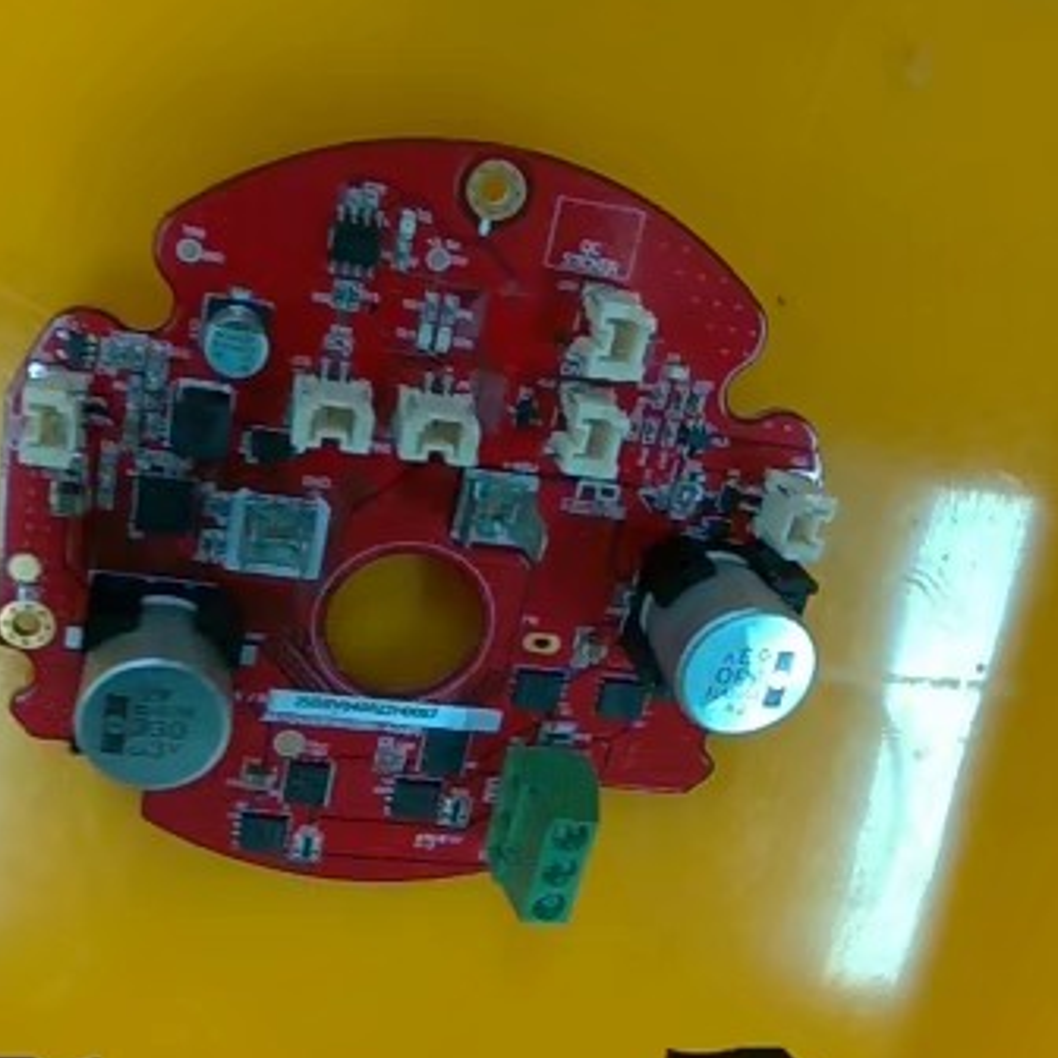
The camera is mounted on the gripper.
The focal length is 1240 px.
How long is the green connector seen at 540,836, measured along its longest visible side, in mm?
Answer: About 21 millimeters.
